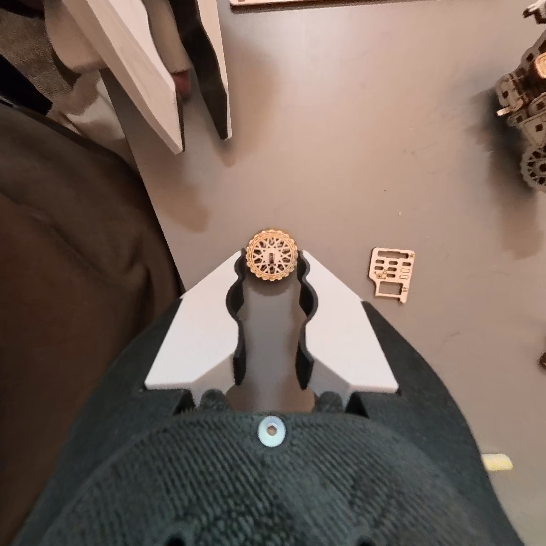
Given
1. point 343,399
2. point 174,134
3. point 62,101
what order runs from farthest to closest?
1. point 62,101
2. point 174,134
3. point 343,399

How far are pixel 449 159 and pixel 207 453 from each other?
20.0 centimetres

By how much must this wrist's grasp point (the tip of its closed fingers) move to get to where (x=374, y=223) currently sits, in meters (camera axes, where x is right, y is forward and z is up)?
(0.071, 0.007, 0.020)

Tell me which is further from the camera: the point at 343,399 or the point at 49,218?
the point at 49,218

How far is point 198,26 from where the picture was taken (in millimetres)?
113

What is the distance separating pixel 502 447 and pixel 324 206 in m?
0.231

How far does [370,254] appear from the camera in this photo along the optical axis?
163mm

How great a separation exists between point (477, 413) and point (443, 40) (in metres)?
0.258

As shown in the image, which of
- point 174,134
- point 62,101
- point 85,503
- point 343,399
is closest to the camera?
point 85,503

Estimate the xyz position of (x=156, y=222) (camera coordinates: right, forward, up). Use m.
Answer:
(-0.098, 0.192, 0.042)

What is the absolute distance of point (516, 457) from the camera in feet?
0.584

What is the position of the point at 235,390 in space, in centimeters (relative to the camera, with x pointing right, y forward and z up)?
(-3.0, 18.5, -9.5)

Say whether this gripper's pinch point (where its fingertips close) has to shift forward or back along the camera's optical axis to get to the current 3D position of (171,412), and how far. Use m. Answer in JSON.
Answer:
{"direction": "back", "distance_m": 0.096}

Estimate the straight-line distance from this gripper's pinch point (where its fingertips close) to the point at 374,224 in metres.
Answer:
0.074

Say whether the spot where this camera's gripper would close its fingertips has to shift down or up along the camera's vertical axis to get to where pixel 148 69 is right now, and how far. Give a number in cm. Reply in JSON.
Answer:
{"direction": "up", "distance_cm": 7.0}

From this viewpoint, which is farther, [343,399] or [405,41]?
[405,41]

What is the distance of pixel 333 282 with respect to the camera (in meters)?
0.103

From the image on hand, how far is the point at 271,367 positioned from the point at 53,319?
0.148 meters

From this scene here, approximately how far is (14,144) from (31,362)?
0.516ft

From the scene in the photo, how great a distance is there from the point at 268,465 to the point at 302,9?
0.226 metres

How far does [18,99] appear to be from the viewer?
28.8 centimetres

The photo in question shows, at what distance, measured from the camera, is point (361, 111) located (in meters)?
0.150

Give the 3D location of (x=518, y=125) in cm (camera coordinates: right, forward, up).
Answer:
(14.4, 13.4, 8.6)

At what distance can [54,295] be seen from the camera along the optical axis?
0.145 metres

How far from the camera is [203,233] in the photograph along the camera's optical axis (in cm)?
16.8

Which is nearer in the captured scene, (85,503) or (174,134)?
(85,503)

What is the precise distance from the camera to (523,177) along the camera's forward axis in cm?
14.9
